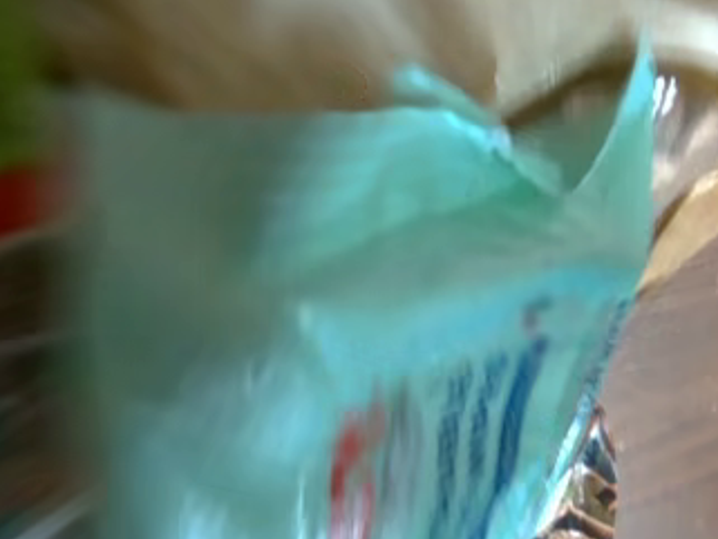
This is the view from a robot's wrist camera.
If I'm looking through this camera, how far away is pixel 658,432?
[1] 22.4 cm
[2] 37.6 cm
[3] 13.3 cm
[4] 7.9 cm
1
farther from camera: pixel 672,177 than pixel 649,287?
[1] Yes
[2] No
2
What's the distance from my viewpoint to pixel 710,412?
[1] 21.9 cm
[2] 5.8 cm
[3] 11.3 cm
1
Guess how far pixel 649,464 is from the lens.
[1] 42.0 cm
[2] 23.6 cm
2
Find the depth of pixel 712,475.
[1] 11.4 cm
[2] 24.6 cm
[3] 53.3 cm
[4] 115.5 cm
2
